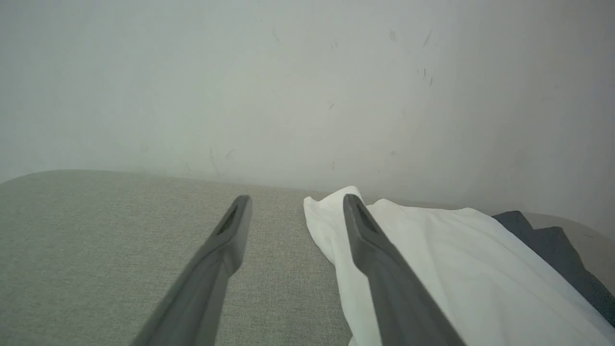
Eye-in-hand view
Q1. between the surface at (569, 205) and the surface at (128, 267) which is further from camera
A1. The surface at (569, 205).

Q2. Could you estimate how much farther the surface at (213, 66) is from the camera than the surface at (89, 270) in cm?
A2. 21.5 cm.

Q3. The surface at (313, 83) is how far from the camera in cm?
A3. 43.7 cm.

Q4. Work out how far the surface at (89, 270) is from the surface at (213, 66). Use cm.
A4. 34.9 cm.

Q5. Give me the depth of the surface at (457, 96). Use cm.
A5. 45.6 cm.

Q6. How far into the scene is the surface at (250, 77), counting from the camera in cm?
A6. 42.9 cm.

